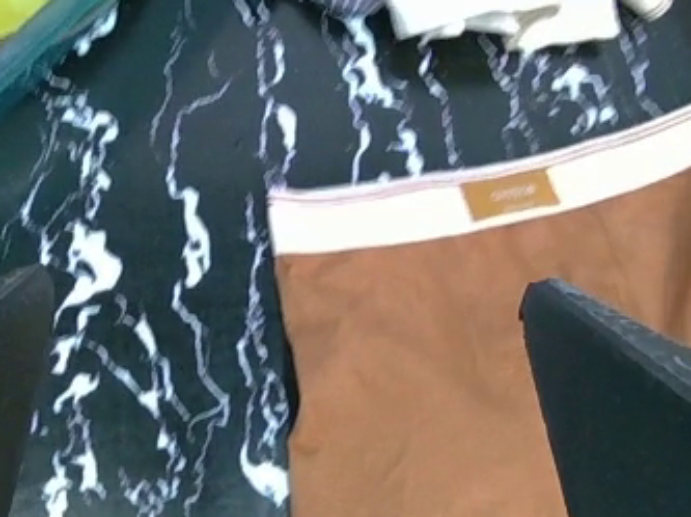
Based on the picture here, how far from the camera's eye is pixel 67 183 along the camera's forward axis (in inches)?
16.48

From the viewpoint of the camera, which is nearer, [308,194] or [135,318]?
[135,318]

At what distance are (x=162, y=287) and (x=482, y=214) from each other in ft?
0.585

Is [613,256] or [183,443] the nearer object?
[183,443]

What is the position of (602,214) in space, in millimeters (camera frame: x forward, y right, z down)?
(466, 146, -25)

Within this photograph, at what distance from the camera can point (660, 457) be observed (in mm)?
101

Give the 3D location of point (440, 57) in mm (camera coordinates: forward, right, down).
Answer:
(483, 57, -121)

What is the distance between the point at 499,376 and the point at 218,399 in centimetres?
14.3

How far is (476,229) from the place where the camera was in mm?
450

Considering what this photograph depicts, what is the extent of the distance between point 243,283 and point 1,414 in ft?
0.981

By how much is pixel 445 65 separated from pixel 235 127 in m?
0.133

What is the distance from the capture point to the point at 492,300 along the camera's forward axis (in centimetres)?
43.9

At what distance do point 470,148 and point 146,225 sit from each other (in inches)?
7.41

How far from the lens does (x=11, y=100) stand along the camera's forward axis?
1.376 ft

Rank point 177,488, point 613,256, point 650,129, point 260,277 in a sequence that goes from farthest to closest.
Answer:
point 650,129 > point 613,256 > point 260,277 > point 177,488

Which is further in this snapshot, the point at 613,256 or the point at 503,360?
the point at 613,256

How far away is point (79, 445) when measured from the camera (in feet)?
1.257

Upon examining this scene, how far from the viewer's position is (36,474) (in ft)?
1.234

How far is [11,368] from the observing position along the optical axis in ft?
0.411

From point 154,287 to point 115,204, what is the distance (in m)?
0.050

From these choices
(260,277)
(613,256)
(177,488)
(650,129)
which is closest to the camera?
(177,488)

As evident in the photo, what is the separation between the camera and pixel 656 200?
1.560 ft

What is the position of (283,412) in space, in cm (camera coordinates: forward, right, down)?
(40.6, -3.1, 7.5)
